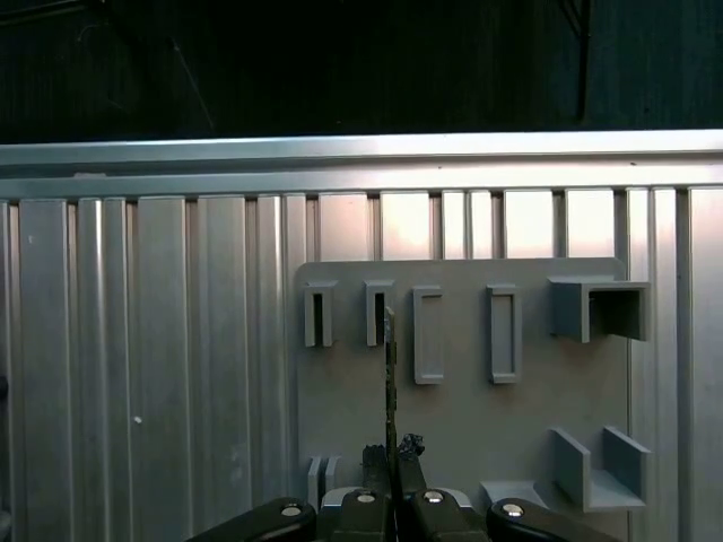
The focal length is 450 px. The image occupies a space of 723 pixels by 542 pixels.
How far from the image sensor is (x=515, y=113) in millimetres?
1090

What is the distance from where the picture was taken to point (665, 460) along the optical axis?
0.285m

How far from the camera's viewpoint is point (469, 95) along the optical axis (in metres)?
1.093

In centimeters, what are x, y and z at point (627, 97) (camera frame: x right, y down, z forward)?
(66.0, -44.3, 109.2)

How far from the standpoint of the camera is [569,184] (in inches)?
11.30

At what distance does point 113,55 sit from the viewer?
111.0 centimetres

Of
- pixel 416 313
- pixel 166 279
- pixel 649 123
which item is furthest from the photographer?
pixel 649 123

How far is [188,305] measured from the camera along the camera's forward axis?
0.958 ft

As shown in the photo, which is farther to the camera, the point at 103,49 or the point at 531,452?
the point at 103,49

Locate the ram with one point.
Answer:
(390,361)

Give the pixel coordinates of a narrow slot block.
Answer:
(380,312)

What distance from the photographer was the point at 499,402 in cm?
28.2

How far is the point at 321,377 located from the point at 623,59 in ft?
3.988

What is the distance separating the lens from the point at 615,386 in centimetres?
28.1

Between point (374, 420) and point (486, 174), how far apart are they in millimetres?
173

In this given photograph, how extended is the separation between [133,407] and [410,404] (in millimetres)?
182

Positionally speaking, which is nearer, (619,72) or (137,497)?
(137,497)

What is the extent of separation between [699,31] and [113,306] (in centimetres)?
143.6

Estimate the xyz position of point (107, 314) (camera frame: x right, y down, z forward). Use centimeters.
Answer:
(-16.6, 2.4, 29.3)

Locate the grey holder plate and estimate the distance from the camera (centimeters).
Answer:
(452, 418), 28.3 centimeters
